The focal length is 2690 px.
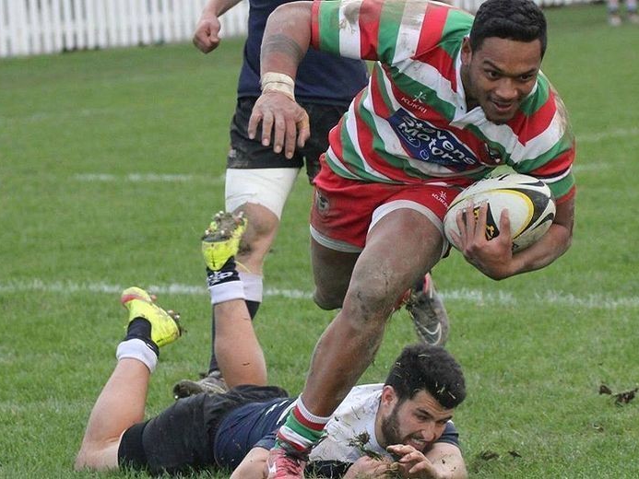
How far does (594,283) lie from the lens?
16.0m

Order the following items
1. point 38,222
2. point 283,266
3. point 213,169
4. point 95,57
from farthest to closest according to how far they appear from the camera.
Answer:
point 95,57 > point 213,169 > point 38,222 > point 283,266

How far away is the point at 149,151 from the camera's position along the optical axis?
2797 centimetres

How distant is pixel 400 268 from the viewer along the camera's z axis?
30.5ft

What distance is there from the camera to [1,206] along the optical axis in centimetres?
2213

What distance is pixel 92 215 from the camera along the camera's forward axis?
70.3ft

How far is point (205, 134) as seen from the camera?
3003 centimetres

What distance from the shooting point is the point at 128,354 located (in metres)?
11.7

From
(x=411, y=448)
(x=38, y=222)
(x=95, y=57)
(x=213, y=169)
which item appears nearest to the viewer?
(x=411, y=448)

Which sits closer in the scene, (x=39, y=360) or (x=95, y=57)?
(x=39, y=360)

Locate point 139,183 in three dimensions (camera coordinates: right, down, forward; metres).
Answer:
(-1.61, -0.50, 24.13)

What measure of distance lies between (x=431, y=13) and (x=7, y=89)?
105ft

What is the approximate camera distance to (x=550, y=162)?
31.4ft

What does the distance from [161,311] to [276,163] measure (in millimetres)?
1130

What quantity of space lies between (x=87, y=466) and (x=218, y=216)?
238 centimetres

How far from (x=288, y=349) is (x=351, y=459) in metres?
3.76

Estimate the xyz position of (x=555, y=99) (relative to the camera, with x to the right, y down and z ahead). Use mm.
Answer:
(840, -497, 9578)

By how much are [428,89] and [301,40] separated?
484 millimetres

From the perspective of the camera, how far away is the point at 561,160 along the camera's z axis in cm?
962

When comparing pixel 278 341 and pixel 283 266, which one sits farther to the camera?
pixel 283 266

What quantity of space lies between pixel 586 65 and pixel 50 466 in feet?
104

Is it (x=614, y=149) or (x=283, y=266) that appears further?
(x=614, y=149)

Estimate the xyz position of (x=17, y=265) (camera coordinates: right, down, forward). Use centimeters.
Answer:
(-202, 18, 1806)
